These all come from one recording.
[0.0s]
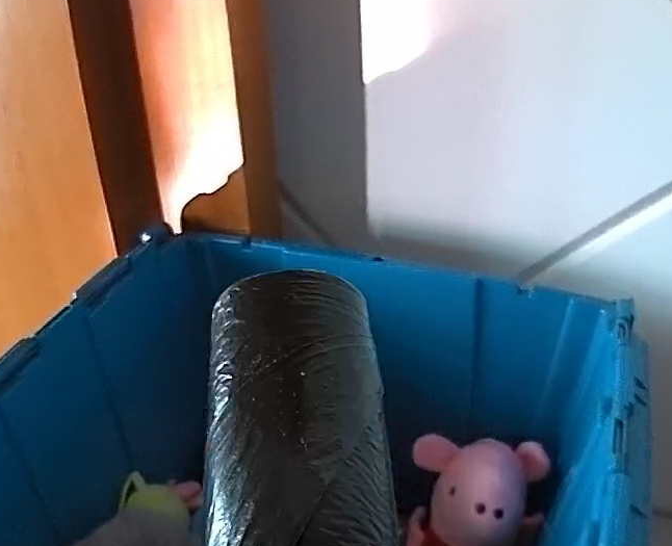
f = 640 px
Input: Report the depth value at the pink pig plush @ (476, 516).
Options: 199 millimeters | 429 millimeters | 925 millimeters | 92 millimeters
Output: 429 millimeters
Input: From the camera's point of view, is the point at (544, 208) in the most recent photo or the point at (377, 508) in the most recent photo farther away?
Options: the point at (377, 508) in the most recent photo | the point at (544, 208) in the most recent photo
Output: the point at (544, 208) in the most recent photo
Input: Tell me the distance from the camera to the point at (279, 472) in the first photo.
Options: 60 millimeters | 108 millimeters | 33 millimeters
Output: 108 millimeters
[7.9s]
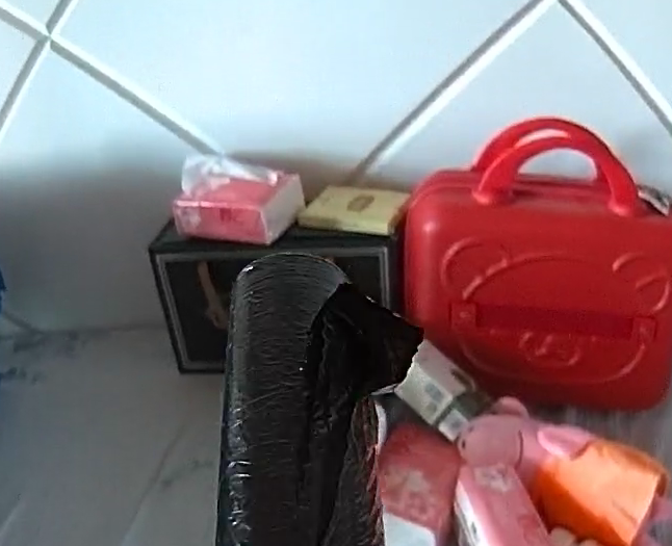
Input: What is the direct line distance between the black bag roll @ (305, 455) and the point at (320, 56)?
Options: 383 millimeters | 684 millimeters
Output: 684 millimeters
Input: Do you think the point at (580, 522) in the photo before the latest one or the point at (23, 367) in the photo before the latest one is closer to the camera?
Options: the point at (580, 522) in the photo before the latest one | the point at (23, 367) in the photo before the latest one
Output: the point at (580, 522) in the photo before the latest one
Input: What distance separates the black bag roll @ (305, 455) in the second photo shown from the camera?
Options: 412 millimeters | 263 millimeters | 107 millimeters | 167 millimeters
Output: 107 millimeters
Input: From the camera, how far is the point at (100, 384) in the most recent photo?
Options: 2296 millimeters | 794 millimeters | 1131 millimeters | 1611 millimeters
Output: 794 millimeters
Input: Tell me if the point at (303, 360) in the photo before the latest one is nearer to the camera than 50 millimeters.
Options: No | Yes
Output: No
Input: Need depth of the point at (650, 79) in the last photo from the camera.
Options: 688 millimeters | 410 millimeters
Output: 688 millimeters
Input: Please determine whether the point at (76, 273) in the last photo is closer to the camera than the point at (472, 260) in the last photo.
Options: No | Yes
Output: No
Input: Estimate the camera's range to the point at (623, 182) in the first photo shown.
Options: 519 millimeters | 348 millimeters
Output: 519 millimeters
